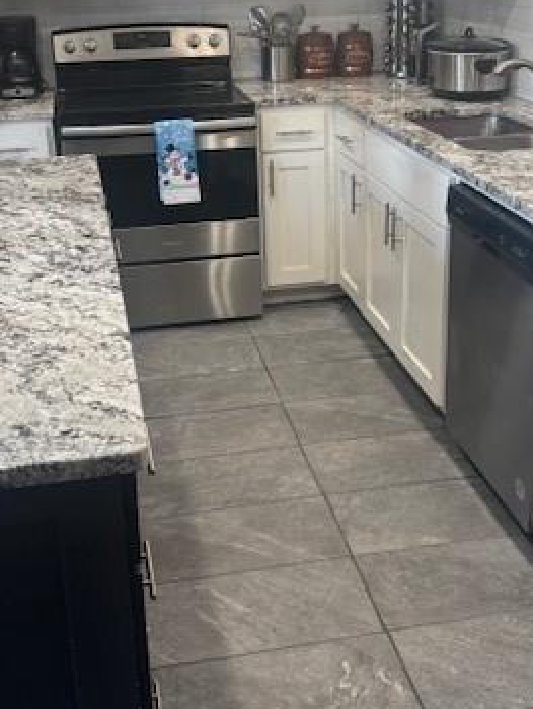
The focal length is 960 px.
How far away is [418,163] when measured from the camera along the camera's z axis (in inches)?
116

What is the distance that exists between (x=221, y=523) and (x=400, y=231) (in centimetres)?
118

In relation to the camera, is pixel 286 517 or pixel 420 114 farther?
pixel 420 114

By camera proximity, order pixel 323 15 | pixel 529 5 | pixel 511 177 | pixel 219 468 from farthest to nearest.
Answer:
pixel 323 15, pixel 529 5, pixel 219 468, pixel 511 177

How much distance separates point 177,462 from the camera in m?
2.91

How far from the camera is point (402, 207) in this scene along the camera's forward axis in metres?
3.14

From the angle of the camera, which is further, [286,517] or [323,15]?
[323,15]

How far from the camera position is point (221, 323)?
397 cm

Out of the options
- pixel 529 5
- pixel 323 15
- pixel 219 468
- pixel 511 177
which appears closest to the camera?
pixel 511 177

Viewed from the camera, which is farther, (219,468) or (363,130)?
(363,130)

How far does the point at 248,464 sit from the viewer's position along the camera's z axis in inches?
114

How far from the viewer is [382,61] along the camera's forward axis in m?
4.34

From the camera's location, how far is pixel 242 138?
368 cm

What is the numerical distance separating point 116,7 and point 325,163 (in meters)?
1.15

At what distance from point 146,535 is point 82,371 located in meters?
1.27

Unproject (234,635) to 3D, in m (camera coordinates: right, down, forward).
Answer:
(-0.07, 0.63, 2.21)

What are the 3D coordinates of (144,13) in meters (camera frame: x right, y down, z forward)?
(-0.53, -1.48, 4.09)

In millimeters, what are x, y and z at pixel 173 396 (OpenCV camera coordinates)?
(-321, 141, 3341)

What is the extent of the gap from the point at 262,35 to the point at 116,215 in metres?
1.06

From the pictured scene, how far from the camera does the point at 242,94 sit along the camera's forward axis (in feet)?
12.5

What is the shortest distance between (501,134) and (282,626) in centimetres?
186

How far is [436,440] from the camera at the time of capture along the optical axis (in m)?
3.01

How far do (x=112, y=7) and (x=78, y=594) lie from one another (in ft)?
11.1
